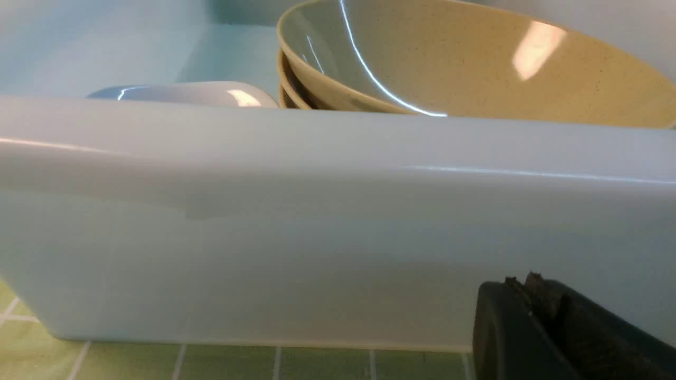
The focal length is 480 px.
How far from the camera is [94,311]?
0.698 ft

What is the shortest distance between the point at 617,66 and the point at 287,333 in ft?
0.82

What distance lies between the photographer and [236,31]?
59.8cm

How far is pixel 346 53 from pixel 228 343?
0.690 feet

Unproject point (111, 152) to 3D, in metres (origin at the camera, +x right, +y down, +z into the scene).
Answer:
(-0.070, -0.013, 0.147)

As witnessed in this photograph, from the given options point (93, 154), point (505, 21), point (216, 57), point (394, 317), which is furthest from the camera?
point (216, 57)

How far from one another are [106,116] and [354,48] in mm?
227

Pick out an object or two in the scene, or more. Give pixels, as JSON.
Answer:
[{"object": "white box", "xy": [317, 210]}]

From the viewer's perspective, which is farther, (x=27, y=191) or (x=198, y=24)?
(x=198, y=24)

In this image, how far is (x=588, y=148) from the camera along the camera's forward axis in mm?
151

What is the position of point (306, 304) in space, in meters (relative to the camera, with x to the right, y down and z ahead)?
(-0.015, 0.047, 0.206)

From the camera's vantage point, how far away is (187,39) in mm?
539

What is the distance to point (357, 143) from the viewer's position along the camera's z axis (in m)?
0.15

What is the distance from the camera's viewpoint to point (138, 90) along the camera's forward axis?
1.015 ft

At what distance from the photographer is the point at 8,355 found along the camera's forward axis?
0.773 ft

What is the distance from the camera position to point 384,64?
0.36 meters

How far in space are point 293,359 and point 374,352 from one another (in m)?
0.04
